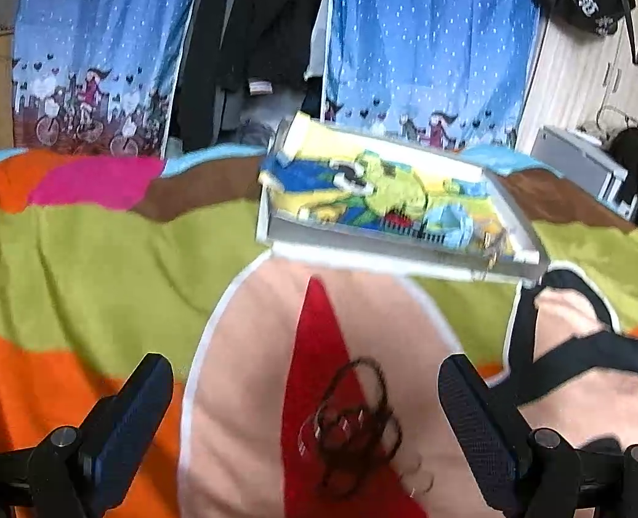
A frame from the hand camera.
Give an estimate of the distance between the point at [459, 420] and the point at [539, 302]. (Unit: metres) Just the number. 0.416
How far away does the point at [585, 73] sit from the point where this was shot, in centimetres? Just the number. 98.8
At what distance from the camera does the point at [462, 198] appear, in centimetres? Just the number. 53.7
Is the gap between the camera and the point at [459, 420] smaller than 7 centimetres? no
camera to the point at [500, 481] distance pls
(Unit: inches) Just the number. 2.7
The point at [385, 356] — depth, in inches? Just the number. 13.8
